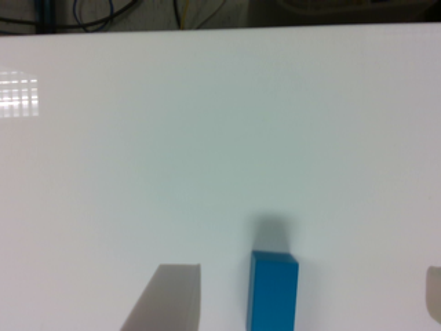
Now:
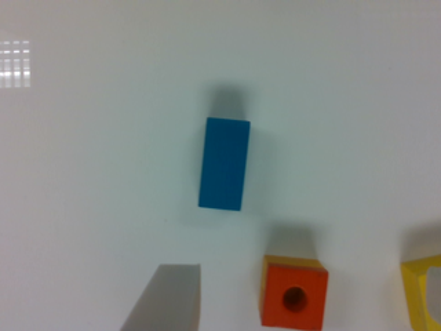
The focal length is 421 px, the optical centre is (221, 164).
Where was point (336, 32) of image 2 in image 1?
[377, 163]
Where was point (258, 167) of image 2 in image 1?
[303, 296]
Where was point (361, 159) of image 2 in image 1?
[404, 286]
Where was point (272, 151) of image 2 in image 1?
[316, 279]
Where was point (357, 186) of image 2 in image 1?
[401, 313]
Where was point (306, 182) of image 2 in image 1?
[351, 310]
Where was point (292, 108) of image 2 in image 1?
[335, 237]
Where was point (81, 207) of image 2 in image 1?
out of view
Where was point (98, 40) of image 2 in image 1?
[144, 176]
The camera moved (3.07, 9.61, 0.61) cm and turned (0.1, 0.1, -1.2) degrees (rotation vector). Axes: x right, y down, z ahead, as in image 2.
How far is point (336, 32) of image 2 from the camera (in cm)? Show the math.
Match in image 1: (377, 163)
Lens distortion: small
With the camera's turn undone = (377, 163) rotated by (-0.1, -0.1, 1.2) degrees = (376, 167)
Disparity in y = 167 - 32 = 135 px
Pixels from centre = 167 - 164 = 3 px
Depth = (focal length * move down - pixels from centre * move ahead) / disparity = (421 * 9.61 - 3 * 0.61) / 135 = (4045.81 - 1.83) / 135 = 4043.98 / 135 = 30.0 cm
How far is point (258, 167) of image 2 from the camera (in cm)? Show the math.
Match in image 1: (303, 296)
Lens distortion: small
With the camera's turn undone = (303, 296) rotated by (-0.1, -0.1, 1.2) degrees = (299, 298)
Disparity in y = 298 - 167 = 131 px
Pixels from centre = 298 - 164 = 134 px
Depth = (focal length * move down - pixels from centre * move ahead) / disparity = (421 * 9.61 - 134 * 0.61) / 131 = (4045.81 - 81.74) / 131 = 3964.07 / 131 = 30.3 cm
